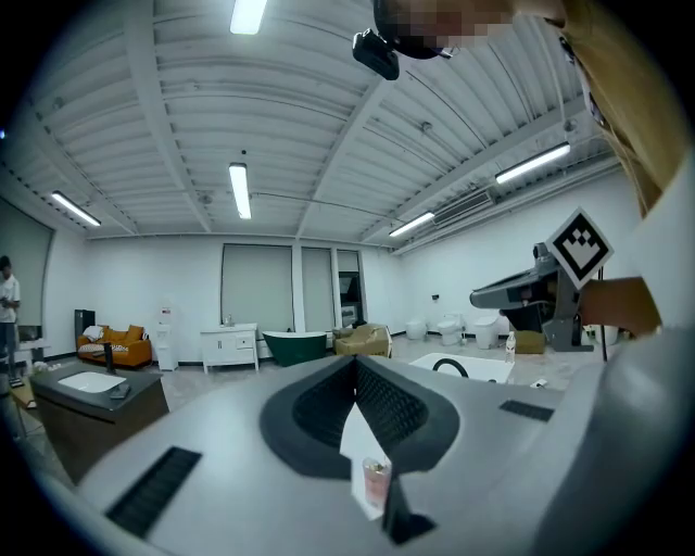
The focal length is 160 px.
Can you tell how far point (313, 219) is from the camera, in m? 3.2 m.
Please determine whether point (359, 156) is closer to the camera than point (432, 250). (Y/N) Y.
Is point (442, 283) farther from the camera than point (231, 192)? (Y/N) Y.
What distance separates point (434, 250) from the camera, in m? 4.0 m.
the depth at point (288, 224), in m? 3.3 m.
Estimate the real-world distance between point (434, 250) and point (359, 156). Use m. 3.2 m.
